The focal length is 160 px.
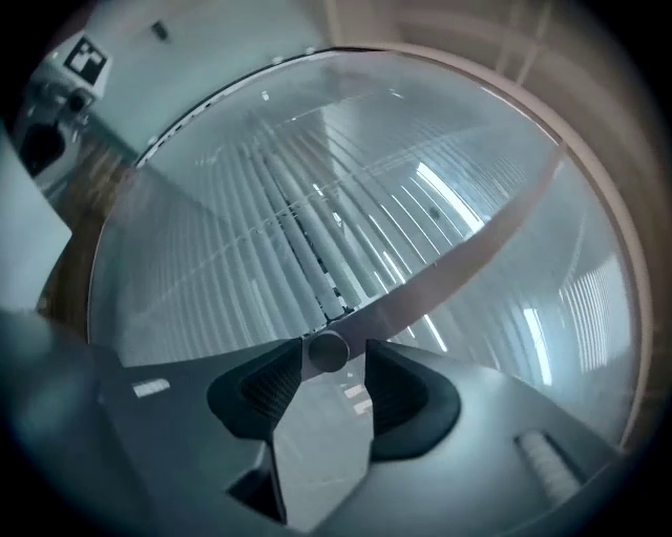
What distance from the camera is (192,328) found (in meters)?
0.18

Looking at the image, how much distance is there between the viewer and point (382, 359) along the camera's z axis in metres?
0.07

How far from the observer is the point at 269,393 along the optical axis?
0.06 meters

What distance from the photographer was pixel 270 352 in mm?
69

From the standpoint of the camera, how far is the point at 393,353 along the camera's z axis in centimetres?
6.7

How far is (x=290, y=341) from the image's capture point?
8.9 cm

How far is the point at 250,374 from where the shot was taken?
52mm

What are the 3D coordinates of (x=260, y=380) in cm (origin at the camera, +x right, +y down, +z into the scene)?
(-3.2, 5.2, 5.7)

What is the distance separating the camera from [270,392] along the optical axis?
0.06 meters

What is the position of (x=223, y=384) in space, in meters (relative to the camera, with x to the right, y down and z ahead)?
(-0.040, 0.044, 0.042)

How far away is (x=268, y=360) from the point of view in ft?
0.21
